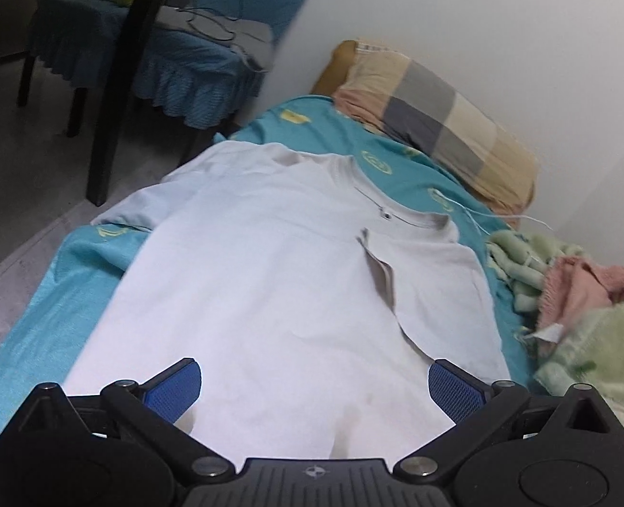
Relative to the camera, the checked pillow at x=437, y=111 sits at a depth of 0.929 meters.
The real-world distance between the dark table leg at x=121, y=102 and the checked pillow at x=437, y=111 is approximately 0.822 meters.
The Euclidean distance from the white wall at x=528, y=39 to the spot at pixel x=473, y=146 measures 0.521 meters.
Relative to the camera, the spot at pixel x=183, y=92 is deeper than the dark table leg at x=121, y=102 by 0.216 meters.
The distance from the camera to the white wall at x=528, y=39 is 0.913 meters.
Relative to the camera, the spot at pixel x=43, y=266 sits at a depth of 0.605 meters.
